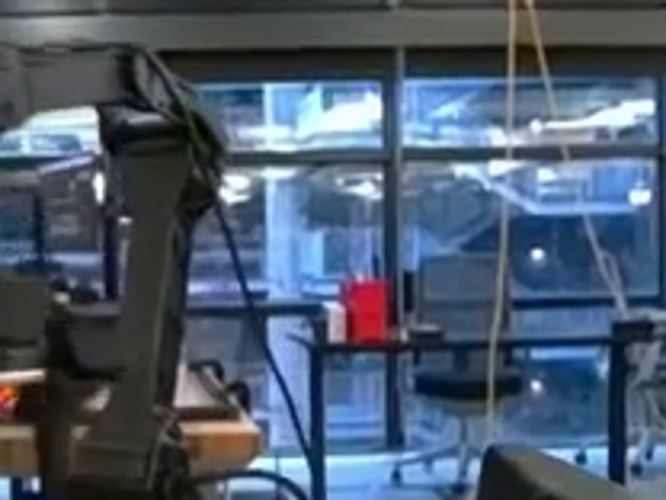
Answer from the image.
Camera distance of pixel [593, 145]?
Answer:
4.63 metres
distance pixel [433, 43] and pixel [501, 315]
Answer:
1.14 metres
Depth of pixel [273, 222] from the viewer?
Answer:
4.31 metres
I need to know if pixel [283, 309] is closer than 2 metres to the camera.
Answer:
No
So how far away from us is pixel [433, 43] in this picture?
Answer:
4.51 metres
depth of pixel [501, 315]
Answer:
4.42 metres
